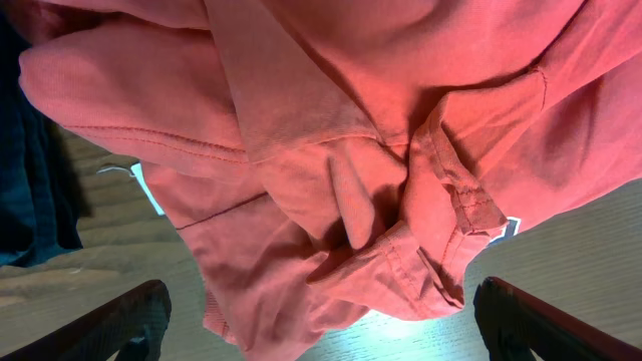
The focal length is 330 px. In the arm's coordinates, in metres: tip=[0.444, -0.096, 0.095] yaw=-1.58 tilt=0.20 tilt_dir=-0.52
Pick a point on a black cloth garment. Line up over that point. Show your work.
Black cloth garment: at (38, 210)
Where the gripper would land: (308, 215)
Gap right in the image ≈ -0.130 m
Gap up in the image ≈ 0.001 m
Image right, in the arm's axes = (cos(yaw), sin(yaw)) = (cos(-1.58), sin(-1.58)) = (-0.009, -1.000)
Image up, in the arm's axes = (-sin(yaw), cos(yaw)) = (1.000, -0.009)
Move = gap right × image right + gap up × image up = -0.130 × (-0.009, -1.000) + 0.001 × (1.000, -0.009) = (0.002, 0.130) m
New position = tip + move = (0.444, -0.096) + (0.002, 0.130) = (0.446, 0.034) m
Length of the move = √(0.002² + 0.130²) = 0.130 m
Lined up to begin with (within 0.02 m)? 0.130 ≥ 0.02, so no
